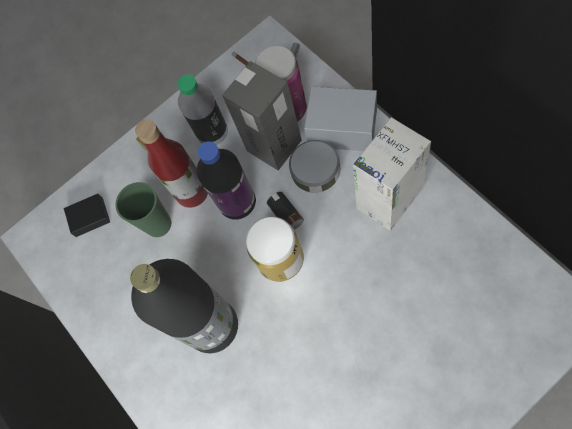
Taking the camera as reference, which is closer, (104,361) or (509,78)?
(104,361)

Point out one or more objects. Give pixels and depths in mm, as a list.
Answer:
- jar (274, 249): 907 mm
- battery (284, 209): 1005 mm
- bottle (225, 181): 914 mm

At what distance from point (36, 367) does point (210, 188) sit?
477mm

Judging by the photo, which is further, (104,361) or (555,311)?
(104,361)

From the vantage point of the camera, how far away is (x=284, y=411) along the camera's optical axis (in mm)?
928

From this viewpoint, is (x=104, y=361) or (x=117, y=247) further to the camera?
(x=117, y=247)

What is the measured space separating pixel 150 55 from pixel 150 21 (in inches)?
5.37

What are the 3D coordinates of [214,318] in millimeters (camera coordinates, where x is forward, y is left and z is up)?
(847, 98, -143)

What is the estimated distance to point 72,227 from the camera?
105.9cm

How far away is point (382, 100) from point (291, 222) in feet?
2.955

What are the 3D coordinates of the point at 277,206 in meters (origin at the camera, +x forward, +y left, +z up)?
(1.010, 0.013, 0.012)

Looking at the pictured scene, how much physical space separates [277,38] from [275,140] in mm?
276

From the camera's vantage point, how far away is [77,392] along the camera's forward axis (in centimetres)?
116.6

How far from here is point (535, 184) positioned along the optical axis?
1424 millimetres

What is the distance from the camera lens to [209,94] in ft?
3.279

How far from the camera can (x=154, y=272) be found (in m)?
0.700

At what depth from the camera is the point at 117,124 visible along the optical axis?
193.6 centimetres

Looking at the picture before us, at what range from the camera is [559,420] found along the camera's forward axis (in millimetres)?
1474
